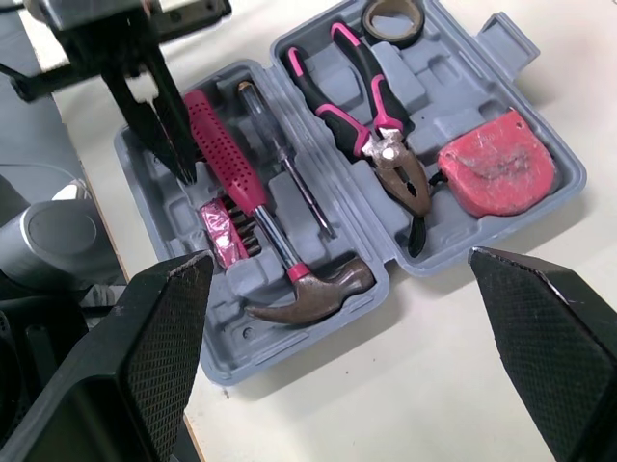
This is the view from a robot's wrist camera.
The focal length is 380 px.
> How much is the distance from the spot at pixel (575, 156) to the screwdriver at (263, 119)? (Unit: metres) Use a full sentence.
A string stretched from the spot at pixel (575, 156) to the screwdriver at (263, 119) would measure 0.20 meters.
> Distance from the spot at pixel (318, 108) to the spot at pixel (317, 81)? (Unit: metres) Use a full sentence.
Measured in 3D, the distance from the spot at pixel (317, 81) to the spot at pixel (318, 108) is 0.03 meters.
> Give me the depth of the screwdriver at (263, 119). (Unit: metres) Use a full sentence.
The range from the camera to the screwdriver at (263, 119) is 0.27 meters.
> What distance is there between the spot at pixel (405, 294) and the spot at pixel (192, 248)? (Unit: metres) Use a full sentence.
The spot at pixel (192, 248) lies at a distance from the spot at pixel (405, 294) of about 0.14 meters.
